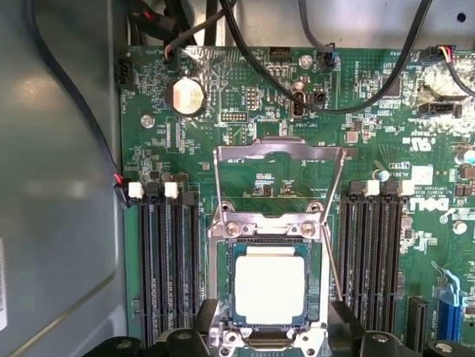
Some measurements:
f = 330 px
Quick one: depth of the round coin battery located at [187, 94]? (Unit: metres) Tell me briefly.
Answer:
Looks like 0.192 meters.
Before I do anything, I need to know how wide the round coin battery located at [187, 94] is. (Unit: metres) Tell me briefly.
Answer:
Probably around 0.022 meters.
